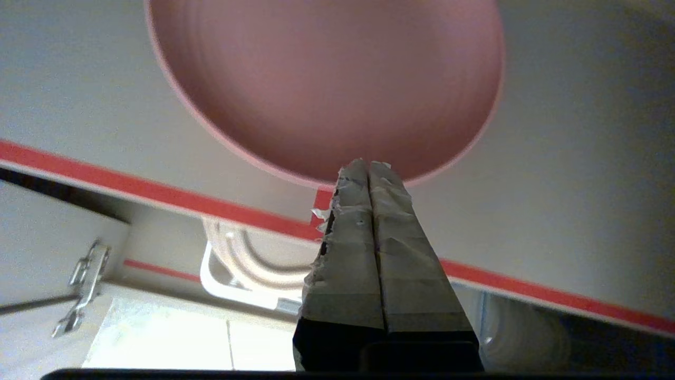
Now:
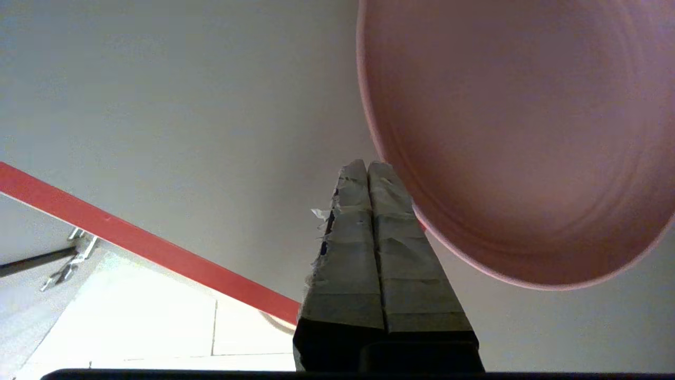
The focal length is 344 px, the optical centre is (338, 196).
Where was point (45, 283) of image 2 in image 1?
[54, 329]
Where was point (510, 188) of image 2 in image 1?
[404, 85]
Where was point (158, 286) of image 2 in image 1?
[168, 325]
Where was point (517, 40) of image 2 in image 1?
out of view
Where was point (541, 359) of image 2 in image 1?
[479, 223]
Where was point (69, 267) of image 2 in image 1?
[76, 313]
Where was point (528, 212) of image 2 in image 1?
[423, 100]
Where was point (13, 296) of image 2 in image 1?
[25, 341]
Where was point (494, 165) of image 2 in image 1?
[385, 71]
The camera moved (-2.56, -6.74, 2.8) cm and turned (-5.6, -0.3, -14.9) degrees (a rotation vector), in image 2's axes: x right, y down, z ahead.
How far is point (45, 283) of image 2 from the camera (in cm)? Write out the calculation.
Same point in image 1: (54, 329)
Lens distortion: small
Without the rotation = (54, 329) rotated by (5.6, 0.3, 14.9) degrees = (43, 217)
Parallax in y = 217 - 283 = -66 px
Pixels from centre = 217 - 196 = 21 px
Depth = (focal length · move down - pixels from centre · move ahead) / parallax = (344 · (-6.74) - 21 · 2.8) / (-66) = (-2318.56 - 58.8) / (-66) = -2377.36 / (-66) = 36.0 cm
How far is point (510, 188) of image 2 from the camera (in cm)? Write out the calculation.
Same point in image 1: (404, 85)
Lens distortion: small
Without the rotation = (404, 85) rotated by (5.6, 0.3, 14.9) degrees = (440, 69)
Parallax in y = 69 - 188 = -119 px
Pixels from centre = 69 - 196 = -127 px
Depth = (focal length · move down - pixels from centre · move ahead) / parallax = (344 · (-6.74) - (-127) · 2.8) / (-119) = (-2318.56 - (-355.6)) / (-119) = -1962.96 / (-119) = 16.5 cm
